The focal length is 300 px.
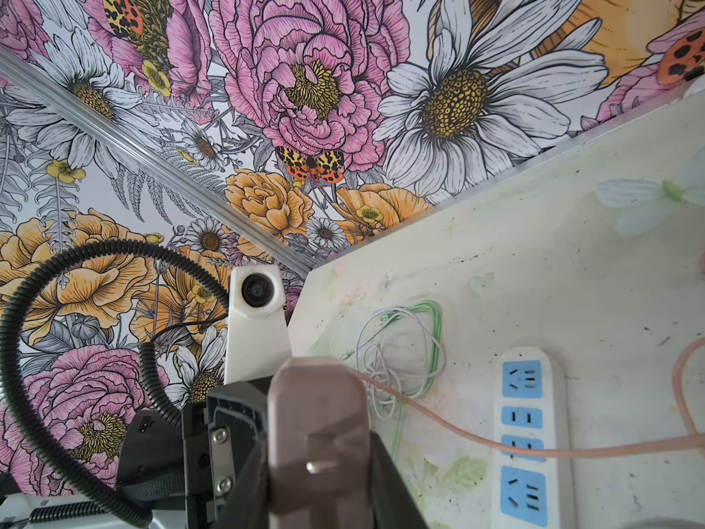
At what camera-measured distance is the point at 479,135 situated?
503 mm

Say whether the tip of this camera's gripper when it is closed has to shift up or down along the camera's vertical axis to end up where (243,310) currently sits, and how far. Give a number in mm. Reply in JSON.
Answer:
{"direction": "up", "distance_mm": 26}

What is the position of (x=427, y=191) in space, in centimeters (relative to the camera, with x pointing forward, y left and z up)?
(62.1, -14.5, 13.3)

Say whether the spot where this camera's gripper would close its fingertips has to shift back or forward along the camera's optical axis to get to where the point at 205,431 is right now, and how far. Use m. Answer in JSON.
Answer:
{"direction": "forward", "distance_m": 0.066}

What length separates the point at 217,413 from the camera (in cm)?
14.3

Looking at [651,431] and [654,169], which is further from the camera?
[654,169]

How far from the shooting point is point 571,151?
0.437 metres

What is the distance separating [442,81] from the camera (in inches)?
17.86

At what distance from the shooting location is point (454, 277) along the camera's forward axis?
47.1 cm

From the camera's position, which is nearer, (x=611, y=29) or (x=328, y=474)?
(x=328, y=474)

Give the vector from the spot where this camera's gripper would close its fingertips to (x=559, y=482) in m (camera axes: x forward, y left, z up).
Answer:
(0.153, -0.172, -0.104)

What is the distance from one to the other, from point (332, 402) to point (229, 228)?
89.5 centimetres

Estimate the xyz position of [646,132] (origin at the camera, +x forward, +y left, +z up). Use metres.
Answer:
(0.377, -0.322, 0.136)

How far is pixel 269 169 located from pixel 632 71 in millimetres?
607

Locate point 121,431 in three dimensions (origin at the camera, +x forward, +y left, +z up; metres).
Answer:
(0.605, 0.531, -0.359)

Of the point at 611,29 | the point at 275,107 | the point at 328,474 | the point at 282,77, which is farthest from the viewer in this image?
the point at 275,107

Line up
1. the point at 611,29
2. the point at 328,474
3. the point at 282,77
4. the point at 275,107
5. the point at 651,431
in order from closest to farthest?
the point at 328,474 < the point at 651,431 < the point at 611,29 < the point at 282,77 < the point at 275,107

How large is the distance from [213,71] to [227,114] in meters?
0.082

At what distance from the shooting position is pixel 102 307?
63.5 cm

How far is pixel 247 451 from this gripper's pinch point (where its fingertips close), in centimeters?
7.3

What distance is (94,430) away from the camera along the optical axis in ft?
1.890

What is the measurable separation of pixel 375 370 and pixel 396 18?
47.1 cm

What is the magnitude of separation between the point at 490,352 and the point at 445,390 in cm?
7.1

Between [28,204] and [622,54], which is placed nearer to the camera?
[622,54]

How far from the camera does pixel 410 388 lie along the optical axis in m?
0.423

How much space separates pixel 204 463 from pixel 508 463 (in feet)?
0.836

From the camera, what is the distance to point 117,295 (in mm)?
659
